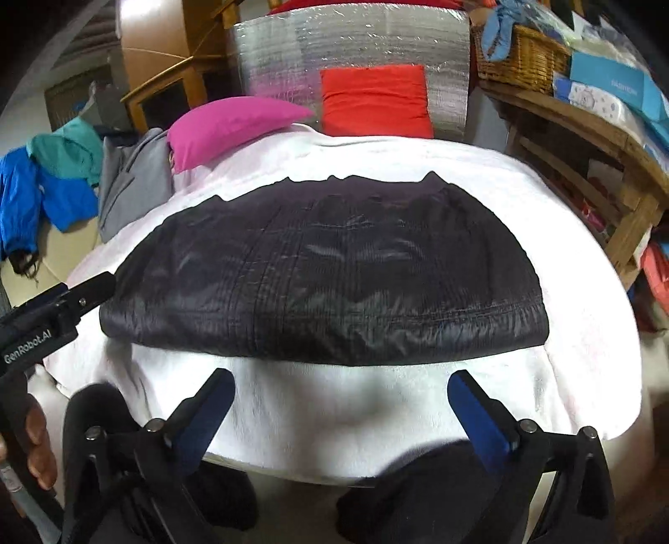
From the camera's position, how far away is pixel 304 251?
27.1 centimetres

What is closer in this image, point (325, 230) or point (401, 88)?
point (325, 230)

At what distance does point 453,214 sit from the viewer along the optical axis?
1.046 ft

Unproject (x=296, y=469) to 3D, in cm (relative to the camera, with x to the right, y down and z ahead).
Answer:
(-3.3, 14.0, 16.9)

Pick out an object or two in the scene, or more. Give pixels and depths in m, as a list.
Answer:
- magenta pillow (226, 126): 0.522 m
- red cushion (374, 101): 0.748 m

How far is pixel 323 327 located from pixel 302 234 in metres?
0.130

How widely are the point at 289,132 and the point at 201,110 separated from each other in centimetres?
29.1

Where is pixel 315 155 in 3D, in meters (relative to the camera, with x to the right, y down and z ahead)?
(-0.064, -0.390, 0.654)

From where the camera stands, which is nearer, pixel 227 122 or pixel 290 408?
pixel 290 408

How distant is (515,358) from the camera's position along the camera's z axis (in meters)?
0.201

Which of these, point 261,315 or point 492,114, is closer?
point 261,315

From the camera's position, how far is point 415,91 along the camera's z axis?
72.5cm

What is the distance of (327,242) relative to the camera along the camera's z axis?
28.6cm

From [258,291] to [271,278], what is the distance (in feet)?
0.061

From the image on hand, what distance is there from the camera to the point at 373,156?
607 mm

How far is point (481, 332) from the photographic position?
19.7 centimetres

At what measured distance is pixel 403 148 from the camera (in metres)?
0.633

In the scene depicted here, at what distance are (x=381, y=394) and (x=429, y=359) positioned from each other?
0.164 feet
